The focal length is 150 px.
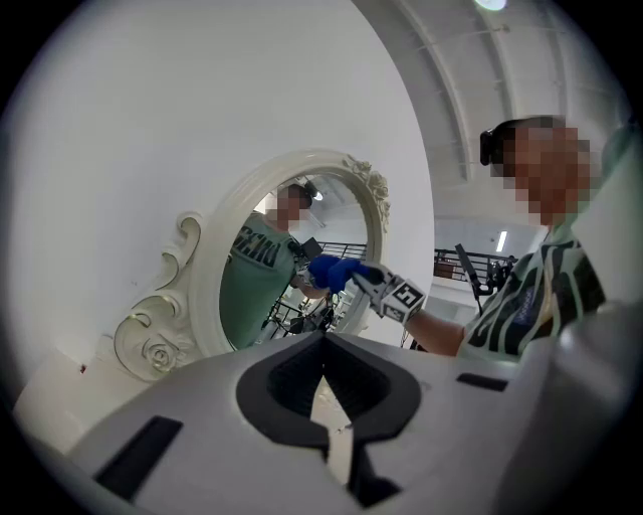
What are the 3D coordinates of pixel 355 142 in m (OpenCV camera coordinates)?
(0.107, -0.374, 0.416)

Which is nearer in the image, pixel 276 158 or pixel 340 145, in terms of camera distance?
pixel 276 158

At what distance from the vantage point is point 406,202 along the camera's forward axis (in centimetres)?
74.9

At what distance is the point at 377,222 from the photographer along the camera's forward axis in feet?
1.685

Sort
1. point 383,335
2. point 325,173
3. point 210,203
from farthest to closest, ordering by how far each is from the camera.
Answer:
1. point 383,335
2. point 325,173
3. point 210,203

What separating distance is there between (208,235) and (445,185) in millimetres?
5569

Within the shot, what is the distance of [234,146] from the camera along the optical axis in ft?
0.703

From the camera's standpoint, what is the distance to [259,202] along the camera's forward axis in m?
0.245

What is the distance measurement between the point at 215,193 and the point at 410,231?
936mm

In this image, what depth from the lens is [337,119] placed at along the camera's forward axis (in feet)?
1.170

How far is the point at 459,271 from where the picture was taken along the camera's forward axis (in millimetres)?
3427

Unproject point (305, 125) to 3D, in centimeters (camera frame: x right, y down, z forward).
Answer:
(-3.9, -32.1, 29.7)

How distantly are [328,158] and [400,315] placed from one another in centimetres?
39.4

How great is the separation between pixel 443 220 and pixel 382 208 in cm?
529.3

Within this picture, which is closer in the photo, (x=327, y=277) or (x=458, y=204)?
(x=327, y=277)

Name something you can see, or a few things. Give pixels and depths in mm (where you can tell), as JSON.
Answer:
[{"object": "mirror", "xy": [291, 263]}, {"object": "blue cloth", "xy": [332, 270], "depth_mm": 383}]

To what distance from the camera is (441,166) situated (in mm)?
3349

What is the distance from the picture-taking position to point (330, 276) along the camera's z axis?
379 mm
